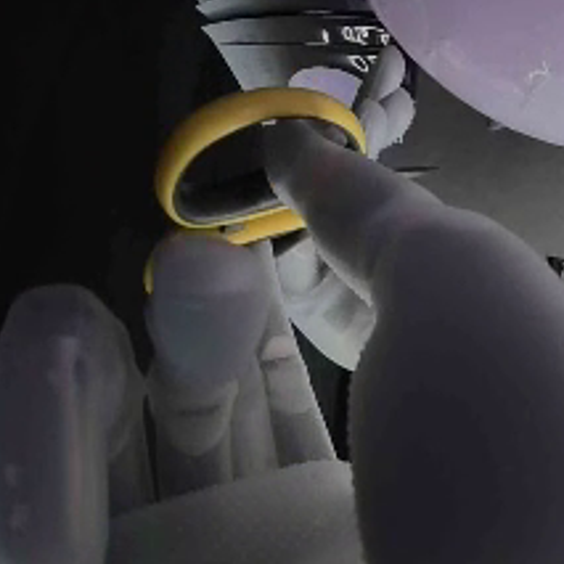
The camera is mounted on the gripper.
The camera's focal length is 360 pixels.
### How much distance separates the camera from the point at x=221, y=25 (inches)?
10.3 inches

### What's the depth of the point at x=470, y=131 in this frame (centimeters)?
32.9 centimeters

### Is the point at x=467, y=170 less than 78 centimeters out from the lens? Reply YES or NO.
YES

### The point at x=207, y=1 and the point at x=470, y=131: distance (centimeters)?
27.3 centimeters

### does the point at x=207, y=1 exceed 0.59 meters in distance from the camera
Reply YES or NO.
NO

